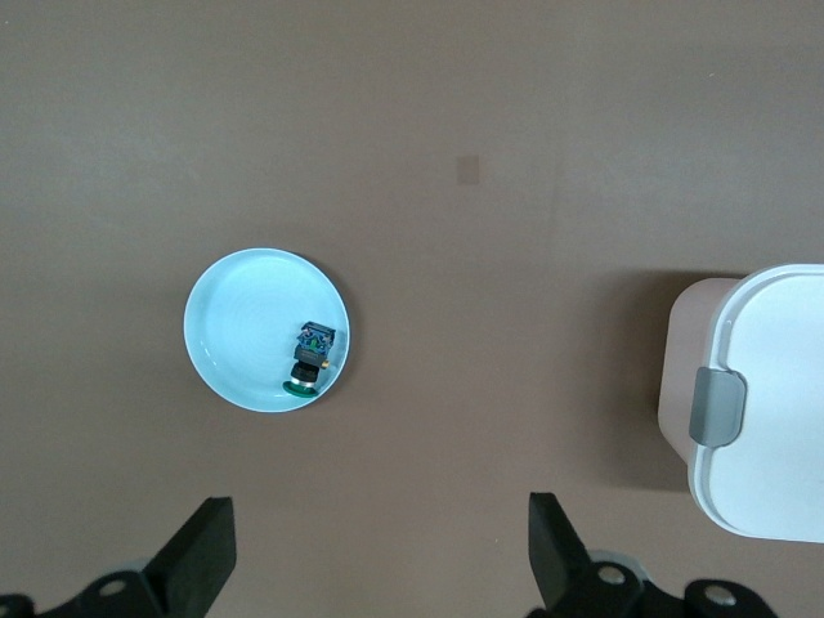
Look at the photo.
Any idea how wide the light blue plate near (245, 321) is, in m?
0.185 m

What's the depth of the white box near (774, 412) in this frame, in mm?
404 mm

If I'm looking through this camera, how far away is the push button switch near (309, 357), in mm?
535 mm

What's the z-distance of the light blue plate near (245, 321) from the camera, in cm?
55.9 cm

